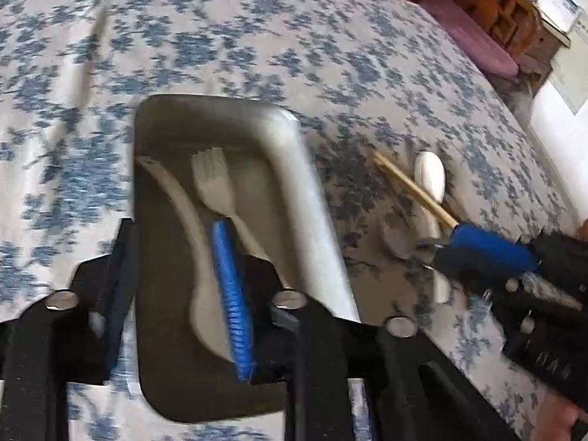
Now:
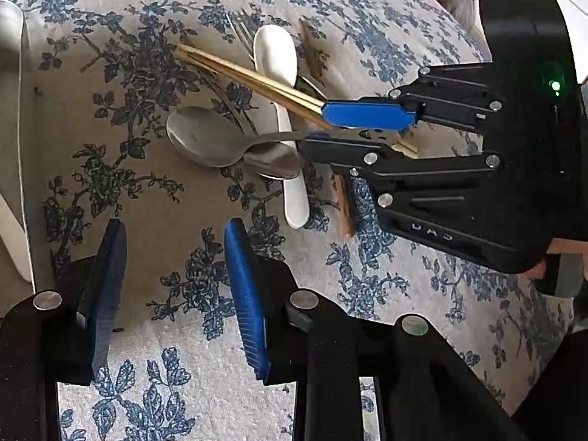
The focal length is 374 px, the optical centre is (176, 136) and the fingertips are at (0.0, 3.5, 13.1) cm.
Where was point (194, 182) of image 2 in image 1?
[387, 268]
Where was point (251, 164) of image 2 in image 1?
[417, 258]
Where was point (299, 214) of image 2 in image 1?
[442, 295]
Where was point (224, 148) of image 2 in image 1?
[405, 246]
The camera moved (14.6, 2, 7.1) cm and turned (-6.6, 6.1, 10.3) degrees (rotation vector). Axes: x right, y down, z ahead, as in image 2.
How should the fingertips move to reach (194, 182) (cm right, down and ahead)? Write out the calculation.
Match in image 1: (387, 268)
Lens distortion: too large to triangulate
Depth by eye ≈ 20.9 cm
Right of the camera = (x − centre x) × depth / focal length = (194 − 176) × 20.9 / 374 = 1.0 cm
Down from the camera = (y − centre y) × depth / focal length = (182 − 136) × 20.9 / 374 = 2.6 cm
From the fingertips = (right, down, depth) − fingertips = (1.0, 2.6, 20.9) − (0.0, 3.5, 13.1) = (1.0, -0.9, 7.8) cm
Between the fingers? no
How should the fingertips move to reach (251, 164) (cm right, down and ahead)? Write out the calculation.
Match in image 1: (417, 258)
Lens distortion: too large to triangulate
Depth by eye ≈ 21.7 cm
Right of the camera = (x − centre x) × depth / focal length = (251 − 176) × 21.7 / 374 = 4.4 cm
Down from the camera = (y − centre y) × depth / focal length = (164 − 136) × 21.7 / 374 = 1.6 cm
From the fingertips = (right, down, depth) − fingertips = (4.4, 1.6, 21.7) − (0.0, 3.5, 13.1) = (4.4, -1.9, 8.6) cm
Between the fingers? no
